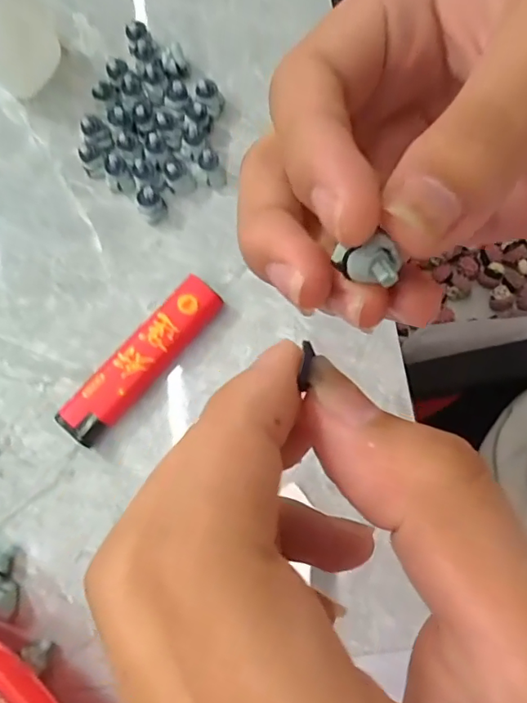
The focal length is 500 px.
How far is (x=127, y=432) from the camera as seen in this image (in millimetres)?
195

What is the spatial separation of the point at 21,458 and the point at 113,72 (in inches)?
6.71

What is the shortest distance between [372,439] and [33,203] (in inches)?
8.00

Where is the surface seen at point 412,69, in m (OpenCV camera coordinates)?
(0.034, -0.064, 0.120)

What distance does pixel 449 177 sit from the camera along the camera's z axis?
94 millimetres

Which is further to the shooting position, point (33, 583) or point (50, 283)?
point (50, 283)

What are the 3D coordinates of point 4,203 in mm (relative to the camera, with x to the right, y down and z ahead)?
(-114, -64, 223)

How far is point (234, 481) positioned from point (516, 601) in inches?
1.73

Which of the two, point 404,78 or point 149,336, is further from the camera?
point 149,336

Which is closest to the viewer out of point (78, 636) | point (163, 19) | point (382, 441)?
point (382, 441)

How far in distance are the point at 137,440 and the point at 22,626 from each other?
80 millimetres

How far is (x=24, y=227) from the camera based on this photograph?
0.722 ft

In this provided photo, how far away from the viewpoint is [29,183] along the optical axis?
0.739ft

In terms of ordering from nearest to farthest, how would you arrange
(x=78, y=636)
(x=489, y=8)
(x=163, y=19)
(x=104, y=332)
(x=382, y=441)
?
1. (x=382, y=441)
2. (x=489, y=8)
3. (x=78, y=636)
4. (x=104, y=332)
5. (x=163, y=19)

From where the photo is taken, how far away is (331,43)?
107mm

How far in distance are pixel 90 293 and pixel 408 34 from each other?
150 millimetres

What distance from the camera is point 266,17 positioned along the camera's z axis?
24.4 centimetres

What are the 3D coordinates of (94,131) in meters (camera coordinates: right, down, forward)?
(-0.073, -0.094, 0.220)

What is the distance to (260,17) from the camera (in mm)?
244

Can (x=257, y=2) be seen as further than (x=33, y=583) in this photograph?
Yes

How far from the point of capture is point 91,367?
20.3 cm

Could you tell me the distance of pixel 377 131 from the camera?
0.130 meters

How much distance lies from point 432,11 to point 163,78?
145mm
